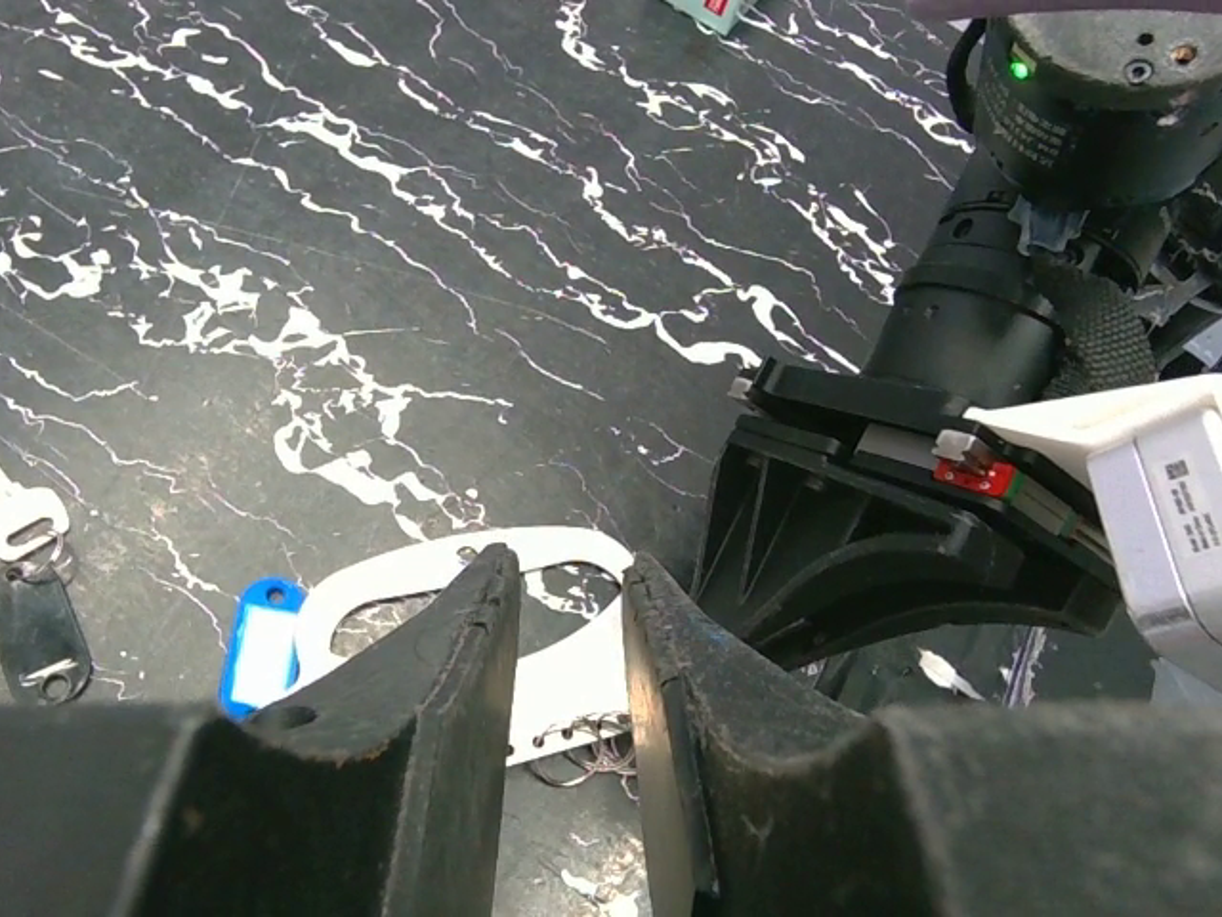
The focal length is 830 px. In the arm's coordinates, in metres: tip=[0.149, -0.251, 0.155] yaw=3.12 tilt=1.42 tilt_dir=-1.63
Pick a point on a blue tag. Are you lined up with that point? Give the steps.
Blue tag: at (260, 660)
Going straight down, the gripper lands at: (464, 737)
Offset right in the image: about -0.067 m
Offset up in the image: about 0.019 m
Image right, in the arm's axes = (cos(yaw), sin(yaw)) = (cos(3.12), sin(3.12)) = (-1.000, 0.022)
Image up, in the arm's axes = (-sin(yaw), cos(yaw)) = (-0.022, -1.000)
Move = offset right * image right + offset up * image up = -0.067 * (-1.000, 0.022) + 0.019 * (-0.022, -1.000) = (0.067, -0.020) m
Target = tip + move = (0.149, -0.251) + (0.067, -0.020) = (0.216, -0.271) m
Distance to move = sqrt(0.067^2 + (-0.020)^2) = 0.070 m
Lined up (within 0.02 m)? 0.070 >= 0.02, so no
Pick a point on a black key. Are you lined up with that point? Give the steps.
Black key: at (37, 635)
Going straight down, the gripper lands at: (464, 737)
Offset right in the image: about -0.134 m
Offset up in the image: about 0.022 m
Image right, in the arm's axes = (cos(yaw), sin(yaw)) = (cos(3.12), sin(3.12)) = (-1.000, 0.022)
Image up, in the arm's axes = (-sin(yaw), cos(yaw)) = (-0.022, -1.000)
Move = offset right * image right + offset up * image up = -0.134 * (-1.000, 0.022) + 0.022 * (-0.022, -1.000) = (0.134, -0.025) m
Target = tip + move = (0.149, -0.251) + (0.134, -0.025) = (0.283, -0.276) m
Distance to move = sqrt(0.134^2 + (-0.025)^2) = 0.136 m
Lined up (within 0.02 m)? 0.136 >= 0.02, so no
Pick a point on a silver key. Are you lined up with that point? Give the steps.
Silver key: at (20, 507)
Going straight down, the gripper lands at: (464, 737)
Offset right in the image: about -0.151 m
Offset up in the image: about 0.064 m
Image right, in the arm's axes = (cos(yaw), sin(yaw)) = (cos(3.12), sin(3.12)) = (-1.000, 0.022)
Image up, in the arm's axes = (-sin(yaw), cos(yaw)) = (-0.022, -1.000)
Move = offset right * image right + offset up * image up = -0.151 * (-1.000, 0.022) + 0.064 * (-0.022, -1.000) = (0.150, -0.067) m
Target = tip + move = (0.149, -0.251) + (0.150, -0.067) = (0.299, -0.318) m
Distance to move = sqrt(0.150^2 + (-0.067)^2) = 0.164 m
Lined up (within 0.02 m)? 0.164 >= 0.02, so no
